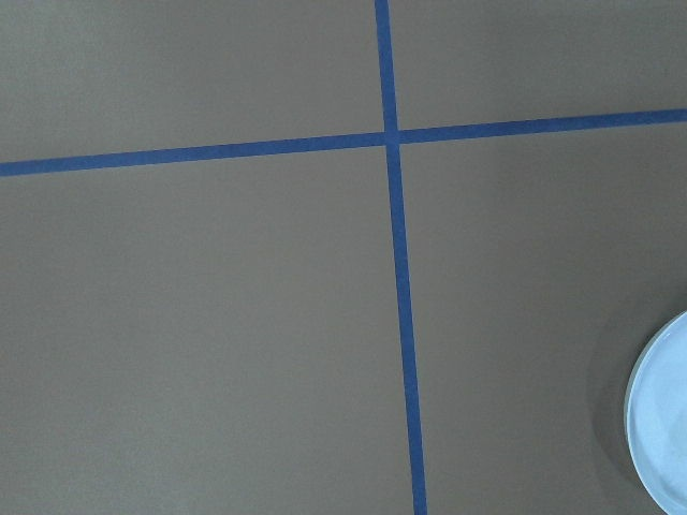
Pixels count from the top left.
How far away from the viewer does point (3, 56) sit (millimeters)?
approx. 369 millimeters
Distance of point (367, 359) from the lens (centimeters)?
approx. 37.6 centimeters
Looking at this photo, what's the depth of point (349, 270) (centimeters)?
approx. 37.4 centimeters
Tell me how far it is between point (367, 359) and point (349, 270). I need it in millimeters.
approx. 69 millimeters
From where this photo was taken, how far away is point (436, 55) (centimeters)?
approx. 36.7 centimeters
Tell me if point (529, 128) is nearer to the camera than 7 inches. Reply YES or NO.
NO
